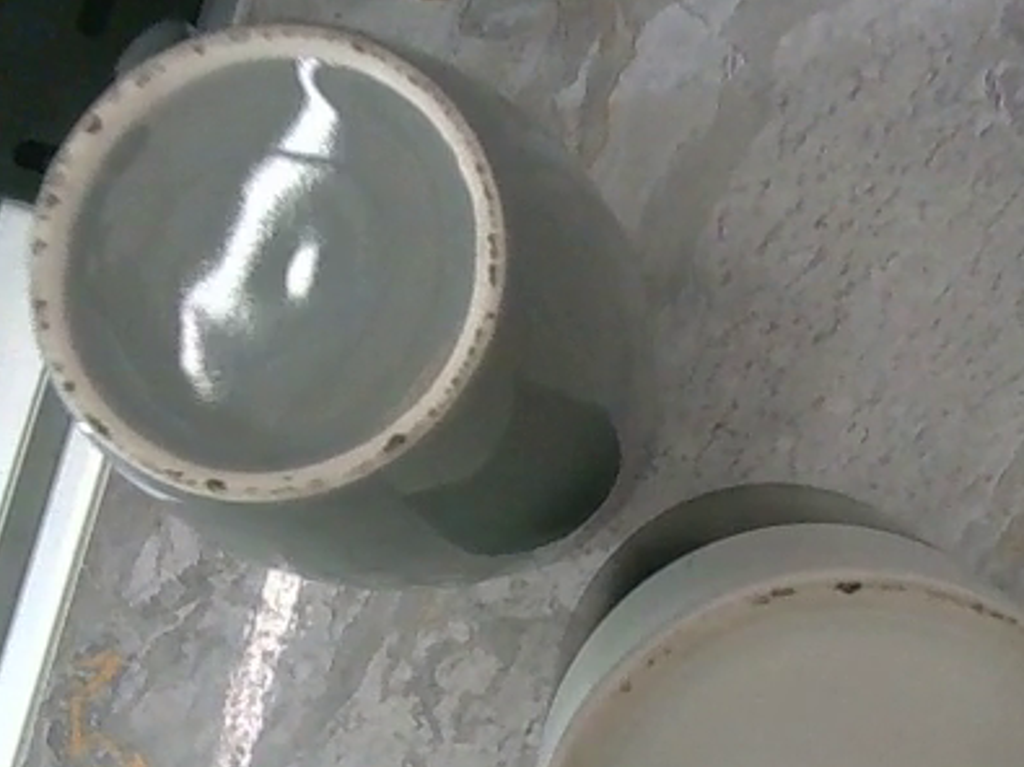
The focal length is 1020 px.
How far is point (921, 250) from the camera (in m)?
0.206
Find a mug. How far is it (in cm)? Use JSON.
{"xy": [338, 296], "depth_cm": 10.9}
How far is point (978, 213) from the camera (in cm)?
20.7
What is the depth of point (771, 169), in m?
0.209
